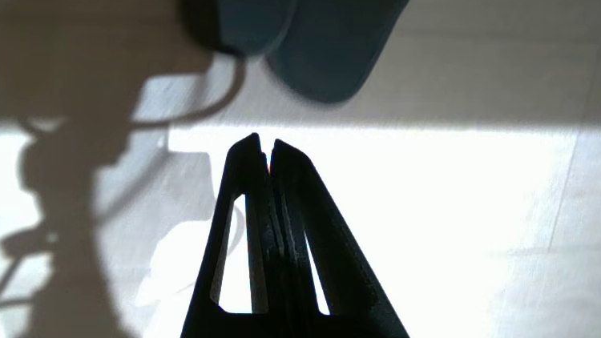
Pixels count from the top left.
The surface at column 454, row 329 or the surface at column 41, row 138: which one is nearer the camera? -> surface at column 41, row 138
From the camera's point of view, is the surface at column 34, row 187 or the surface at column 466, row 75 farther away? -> surface at column 466, row 75
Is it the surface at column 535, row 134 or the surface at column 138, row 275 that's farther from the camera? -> surface at column 535, row 134
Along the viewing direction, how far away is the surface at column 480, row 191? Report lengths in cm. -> 48.9
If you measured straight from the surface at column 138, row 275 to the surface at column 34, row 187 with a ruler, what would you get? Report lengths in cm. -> 10.7
